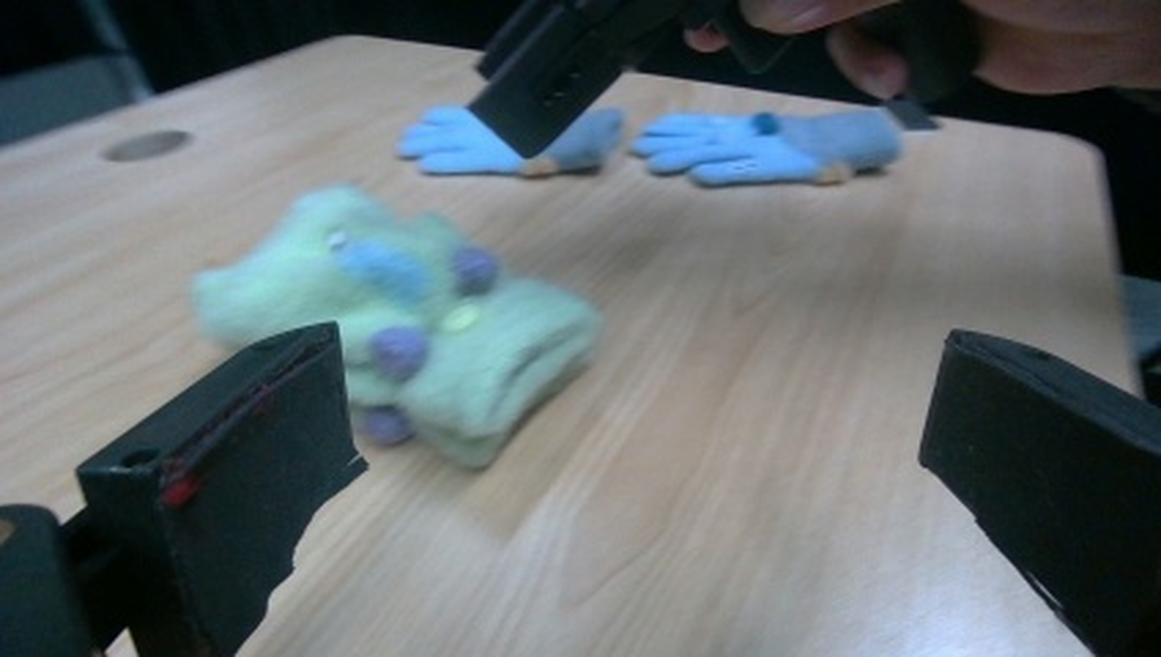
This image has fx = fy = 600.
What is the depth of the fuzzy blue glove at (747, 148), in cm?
31.4
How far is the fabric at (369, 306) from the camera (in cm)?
18.5
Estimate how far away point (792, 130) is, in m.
0.327
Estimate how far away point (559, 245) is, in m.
0.271
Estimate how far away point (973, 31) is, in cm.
17.2
